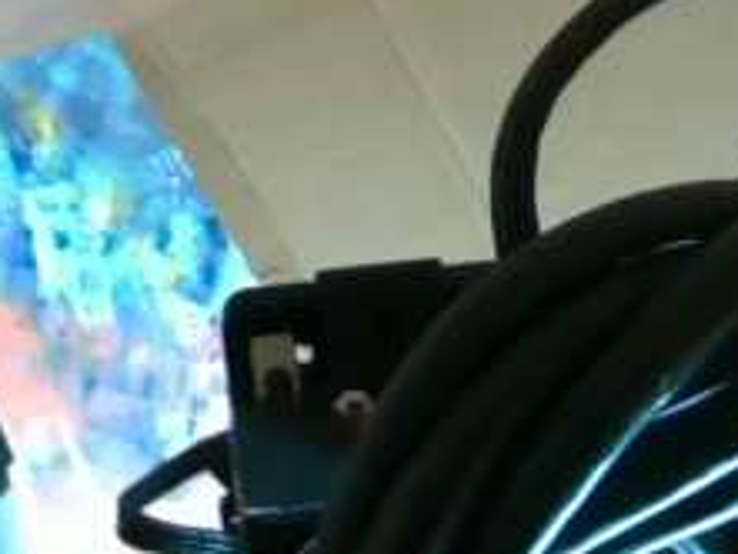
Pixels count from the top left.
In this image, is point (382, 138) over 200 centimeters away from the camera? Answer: No.
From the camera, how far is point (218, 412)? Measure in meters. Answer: ~1.069 meters.
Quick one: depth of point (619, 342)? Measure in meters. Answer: ~0.088 meters.
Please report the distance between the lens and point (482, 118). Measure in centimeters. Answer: ~90.2 centimeters.
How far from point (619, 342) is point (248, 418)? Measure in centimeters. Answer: ~13.2 centimeters.
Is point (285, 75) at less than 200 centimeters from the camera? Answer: Yes.
